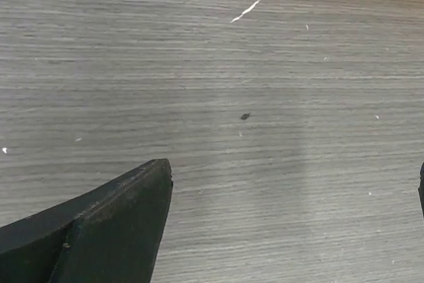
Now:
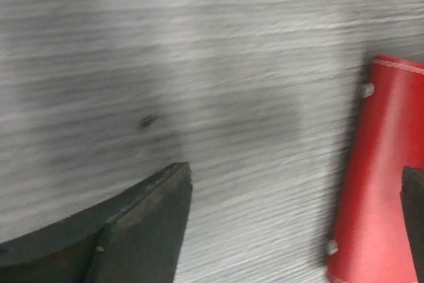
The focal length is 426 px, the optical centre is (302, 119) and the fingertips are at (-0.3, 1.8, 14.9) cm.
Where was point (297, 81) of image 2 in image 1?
[332, 105]
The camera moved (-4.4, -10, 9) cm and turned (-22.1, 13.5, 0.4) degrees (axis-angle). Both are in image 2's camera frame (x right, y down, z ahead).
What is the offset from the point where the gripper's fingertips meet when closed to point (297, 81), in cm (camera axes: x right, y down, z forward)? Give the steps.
In image 1: (332, 105)
Lens distortion: small
Corrected for the turn = (332, 105) rotated by (22.1, -13.5, -0.4) degrees = (227, -72)
Disparity in y = -72 - 81 = -153 px
Pixels from centre = -72 - 119 = -191 px
Depth = (focal length * move down - pixels from centre * move ahead) / disparity = (426 * (-10) - (-191) * 9) / (-153) = (-4260 - (-1719)) / (-153) = -2541 / (-153) = 16.6 cm
Right of the camera = (x - centre x) * depth / focal length = (297 - 302) * 16.6 / 426 = -0.2 cm
Down from the camera = (y - centre y) * depth / focal length = (81 - 119) * 16.6 / 426 = -1.5 cm
Offset = (right, down, depth) - fingertips = (-0.2, -1.5, 16.6) - (-0.3, 1.8, 14.9) = (0.1, -3.3, 1.7) cm
If I closed now, would that point be between the fingertips? no
